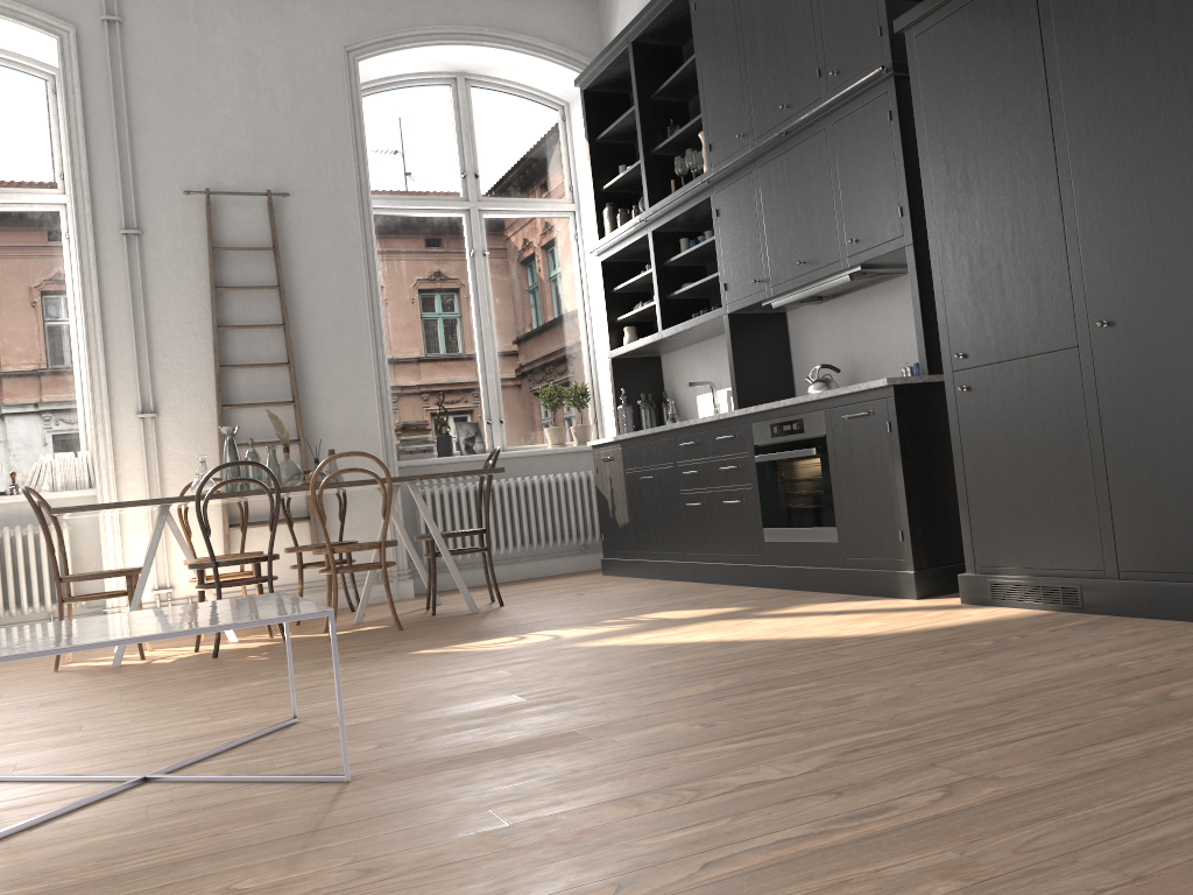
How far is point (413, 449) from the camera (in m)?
7.465
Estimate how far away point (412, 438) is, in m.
7.490
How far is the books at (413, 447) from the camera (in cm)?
749.4
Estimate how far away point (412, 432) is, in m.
7.486
